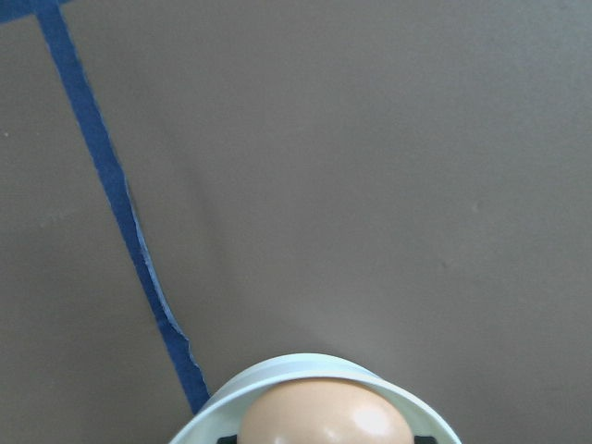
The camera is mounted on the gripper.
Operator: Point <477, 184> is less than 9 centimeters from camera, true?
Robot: No.
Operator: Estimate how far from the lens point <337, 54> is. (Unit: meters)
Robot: 0.178
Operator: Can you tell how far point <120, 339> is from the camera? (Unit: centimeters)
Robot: 18.1
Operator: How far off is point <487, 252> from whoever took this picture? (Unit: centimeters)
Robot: 19.0
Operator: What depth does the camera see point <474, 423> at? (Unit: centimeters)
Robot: 19.7
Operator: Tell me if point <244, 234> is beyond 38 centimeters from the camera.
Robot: No.
